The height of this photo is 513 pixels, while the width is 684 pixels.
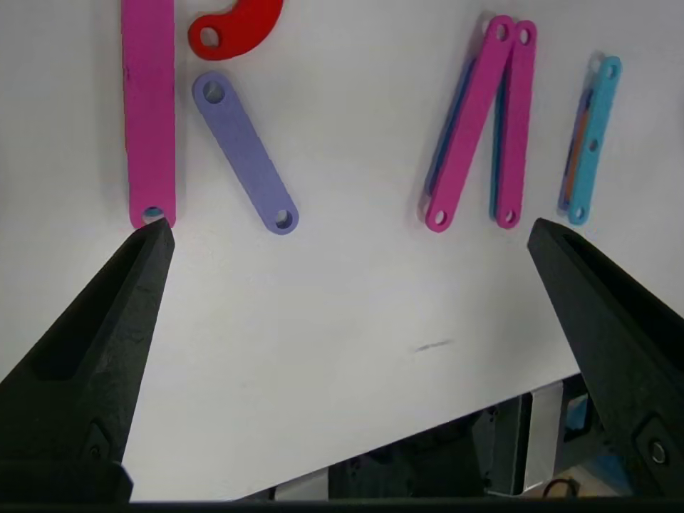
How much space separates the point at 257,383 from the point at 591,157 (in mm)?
284

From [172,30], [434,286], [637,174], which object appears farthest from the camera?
[637,174]

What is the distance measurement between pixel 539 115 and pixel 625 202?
0.458 ft

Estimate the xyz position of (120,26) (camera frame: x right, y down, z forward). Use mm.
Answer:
(-93, -96, 185)

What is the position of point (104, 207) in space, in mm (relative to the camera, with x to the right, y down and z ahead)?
(-108, -22, 202)

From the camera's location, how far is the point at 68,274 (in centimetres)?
20.2

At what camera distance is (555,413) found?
0.447 metres

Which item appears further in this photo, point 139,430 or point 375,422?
point 375,422

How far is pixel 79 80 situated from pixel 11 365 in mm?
131

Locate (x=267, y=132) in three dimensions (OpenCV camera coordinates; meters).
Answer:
(-0.038, -0.062, 0.229)

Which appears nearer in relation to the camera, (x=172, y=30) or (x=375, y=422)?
(x=172, y=30)

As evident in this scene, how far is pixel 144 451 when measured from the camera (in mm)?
246

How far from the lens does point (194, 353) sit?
9.61 inches

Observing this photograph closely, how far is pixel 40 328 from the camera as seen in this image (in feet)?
0.664

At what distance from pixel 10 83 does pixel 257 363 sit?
18.0 cm

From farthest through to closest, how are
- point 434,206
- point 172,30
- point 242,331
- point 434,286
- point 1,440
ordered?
point 434,286 → point 434,206 → point 242,331 → point 172,30 → point 1,440

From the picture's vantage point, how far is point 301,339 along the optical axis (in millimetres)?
276

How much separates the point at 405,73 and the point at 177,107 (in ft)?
0.417

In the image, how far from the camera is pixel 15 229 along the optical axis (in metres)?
0.187

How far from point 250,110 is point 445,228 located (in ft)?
0.461

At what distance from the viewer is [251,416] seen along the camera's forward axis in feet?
0.897

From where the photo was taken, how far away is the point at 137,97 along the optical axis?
7.43 inches

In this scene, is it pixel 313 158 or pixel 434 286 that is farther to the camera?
pixel 434 286
